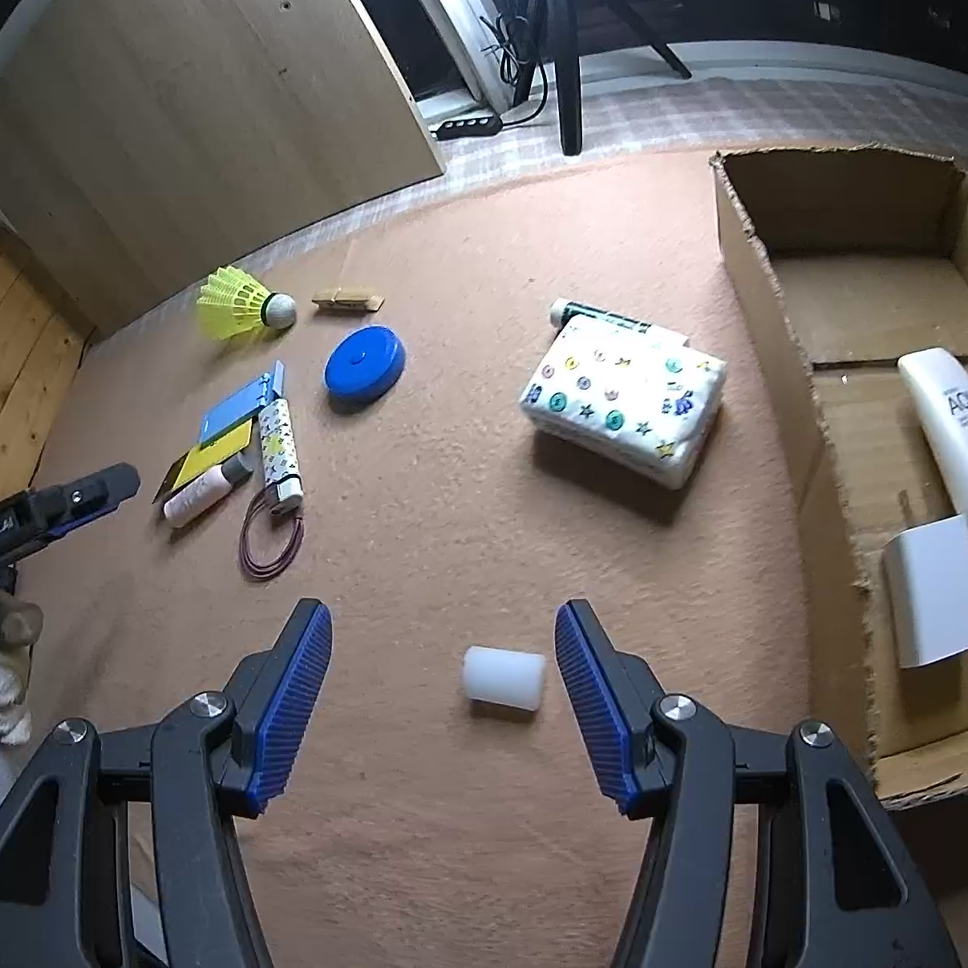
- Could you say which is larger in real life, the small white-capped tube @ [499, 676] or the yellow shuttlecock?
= yellow shuttlecock
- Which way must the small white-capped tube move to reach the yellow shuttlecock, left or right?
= left
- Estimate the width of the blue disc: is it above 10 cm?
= no
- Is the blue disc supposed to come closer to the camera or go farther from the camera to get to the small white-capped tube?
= closer
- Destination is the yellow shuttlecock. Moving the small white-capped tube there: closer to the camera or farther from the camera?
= farther
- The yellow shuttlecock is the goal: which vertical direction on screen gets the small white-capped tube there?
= up
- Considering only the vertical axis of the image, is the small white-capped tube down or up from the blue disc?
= down
